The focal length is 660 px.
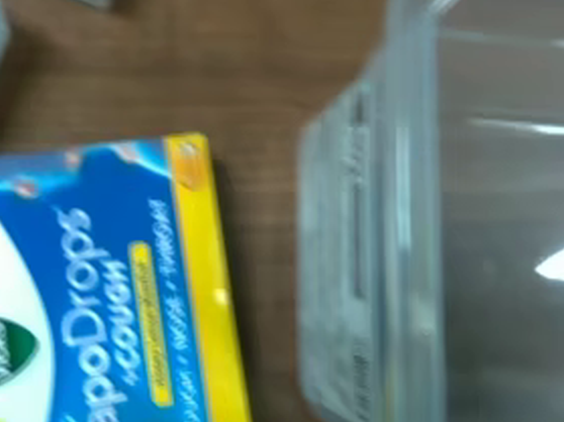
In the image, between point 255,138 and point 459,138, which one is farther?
point 459,138

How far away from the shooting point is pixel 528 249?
0.260m

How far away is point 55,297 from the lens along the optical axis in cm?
17.9

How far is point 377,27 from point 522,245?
0.100 metres

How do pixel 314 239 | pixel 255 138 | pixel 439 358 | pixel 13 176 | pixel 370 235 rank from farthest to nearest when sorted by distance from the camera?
pixel 255 138
pixel 314 239
pixel 13 176
pixel 370 235
pixel 439 358

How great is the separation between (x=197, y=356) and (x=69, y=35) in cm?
11.7

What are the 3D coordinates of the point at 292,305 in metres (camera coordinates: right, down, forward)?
(0.003, 0.033, 0.230)

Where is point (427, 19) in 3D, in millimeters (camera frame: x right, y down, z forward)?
(30, -40, 142)

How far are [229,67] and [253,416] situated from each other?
0.122 m

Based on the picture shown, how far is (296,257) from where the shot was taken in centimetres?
23.3

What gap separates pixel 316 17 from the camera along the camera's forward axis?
24.8cm

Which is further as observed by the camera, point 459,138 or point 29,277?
point 459,138

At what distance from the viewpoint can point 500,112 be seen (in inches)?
10.34

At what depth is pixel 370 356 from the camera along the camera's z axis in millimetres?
159

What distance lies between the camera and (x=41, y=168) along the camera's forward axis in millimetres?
185

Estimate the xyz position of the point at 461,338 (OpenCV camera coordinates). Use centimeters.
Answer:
(6.6, 4.7, 24.7)

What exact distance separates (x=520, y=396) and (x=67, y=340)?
6.65 inches

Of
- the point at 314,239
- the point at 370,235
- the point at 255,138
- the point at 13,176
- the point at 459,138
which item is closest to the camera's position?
the point at 370,235

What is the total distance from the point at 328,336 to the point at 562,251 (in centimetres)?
12.2

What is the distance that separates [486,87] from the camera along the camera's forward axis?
250mm

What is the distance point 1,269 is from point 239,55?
11.3 centimetres

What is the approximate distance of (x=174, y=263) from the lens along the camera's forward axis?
0.629 feet
